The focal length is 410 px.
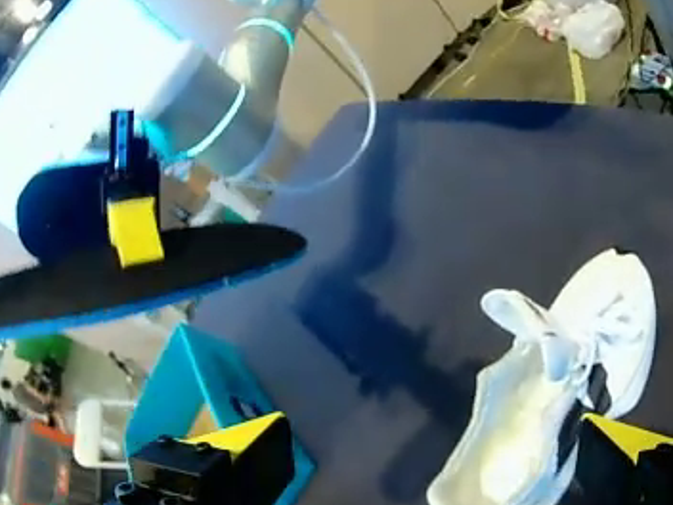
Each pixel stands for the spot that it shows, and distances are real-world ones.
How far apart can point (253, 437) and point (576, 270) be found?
0.407m

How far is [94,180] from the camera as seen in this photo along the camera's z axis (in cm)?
23.6

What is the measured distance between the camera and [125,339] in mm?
2444

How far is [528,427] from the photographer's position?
0.954 ft

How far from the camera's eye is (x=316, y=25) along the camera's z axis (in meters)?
2.018

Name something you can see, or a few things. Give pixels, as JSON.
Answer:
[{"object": "shoe", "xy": [555, 391]}]

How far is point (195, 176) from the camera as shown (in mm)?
1787

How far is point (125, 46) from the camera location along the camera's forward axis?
139.7cm

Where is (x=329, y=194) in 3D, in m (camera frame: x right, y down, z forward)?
(-0.016, -0.124, 0.862)

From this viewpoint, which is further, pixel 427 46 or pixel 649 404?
pixel 427 46

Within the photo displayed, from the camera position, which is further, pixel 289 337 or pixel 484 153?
pixel 289 337

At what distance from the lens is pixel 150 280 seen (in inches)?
6.02

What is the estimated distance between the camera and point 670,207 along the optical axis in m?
0.326

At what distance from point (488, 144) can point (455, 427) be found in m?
0.429

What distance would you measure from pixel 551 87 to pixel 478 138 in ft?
4.865

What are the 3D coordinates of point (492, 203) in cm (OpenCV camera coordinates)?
(21.1, -6.9, 52.2)

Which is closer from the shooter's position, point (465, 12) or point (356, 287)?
point (356, 287)

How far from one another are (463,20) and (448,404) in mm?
2727
